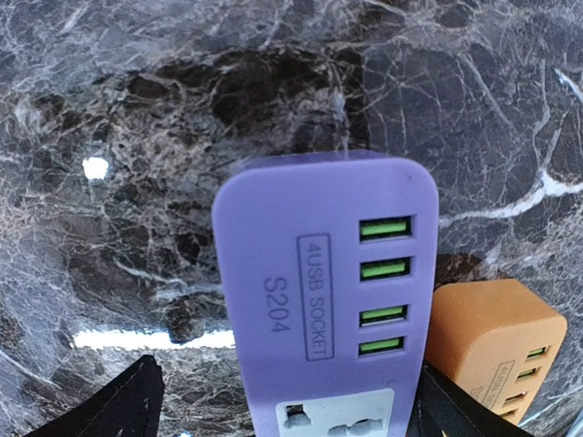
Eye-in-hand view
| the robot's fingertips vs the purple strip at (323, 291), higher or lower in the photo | Lower |
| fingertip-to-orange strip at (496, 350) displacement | Right: 2.5 inches, up: 0.8 inches and back: 0.5 inches |
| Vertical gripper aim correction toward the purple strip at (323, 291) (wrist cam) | Up |
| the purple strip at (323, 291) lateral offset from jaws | Right: 0.3 inches |
